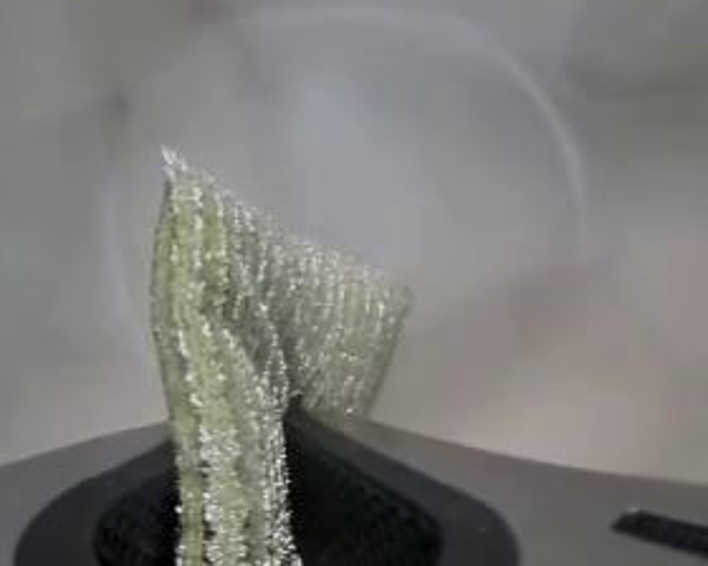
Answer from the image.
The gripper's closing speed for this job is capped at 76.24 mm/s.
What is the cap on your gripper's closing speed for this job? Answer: 76.24 mm/s
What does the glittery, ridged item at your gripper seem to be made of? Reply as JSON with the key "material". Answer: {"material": "fabric with shiny metallic thread"}
Are the camera and pixel [94, 112] less than 23 cm apart? Answer: yes
Let me know the depth of the spot at [595, 102]. (in centimetres) Answer: 16.9 cm
Is the separation between pixel [388, 82] and the camera under 7.9 cm? Answer: no
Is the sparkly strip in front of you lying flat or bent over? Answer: It is bent over, with its upper part folded to the right.
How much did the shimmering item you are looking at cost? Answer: Can't tell from the photo.
